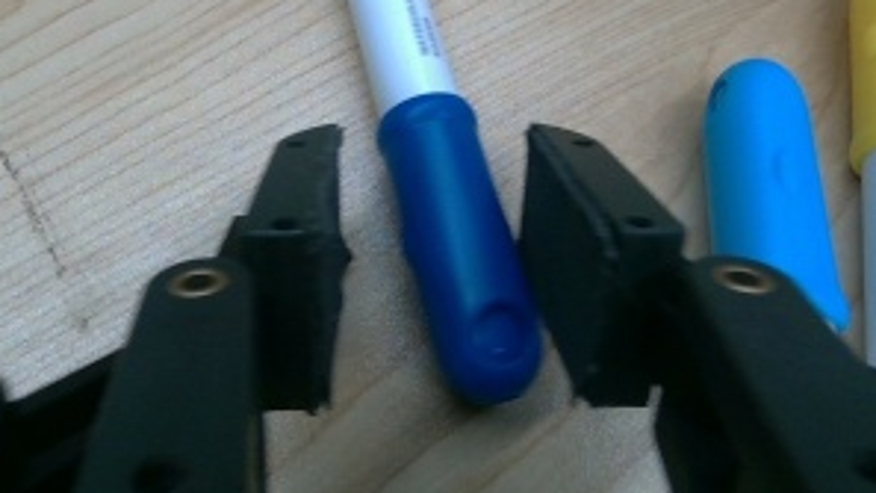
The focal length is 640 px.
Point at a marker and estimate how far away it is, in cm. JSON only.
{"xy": [458, 237], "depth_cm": 9.7}
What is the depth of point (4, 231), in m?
0.111
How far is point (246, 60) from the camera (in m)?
0.127
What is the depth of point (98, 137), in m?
0.119
